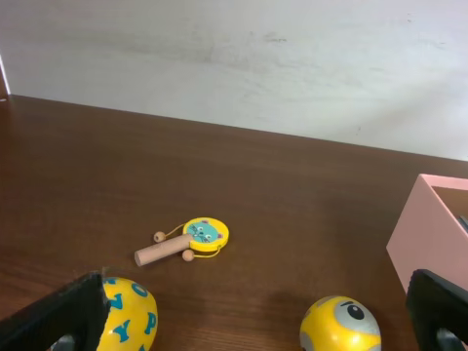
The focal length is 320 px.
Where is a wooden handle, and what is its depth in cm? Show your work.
Pixel: (186, 242)
Opposite edges: (135, 260), (191, 239)
Span in the image = √((191 - 135)² + (260 - 239)²) = 60 px
Real span ≈ 5.7 cm
Depth = focal length × real span / span in the image = 320 × 5.7 / 60 = 30.4 cm
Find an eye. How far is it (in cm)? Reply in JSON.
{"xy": [356, 313], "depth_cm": 22.3}
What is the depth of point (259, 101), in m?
0.604
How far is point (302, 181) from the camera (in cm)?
48.3
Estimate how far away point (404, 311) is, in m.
0.299
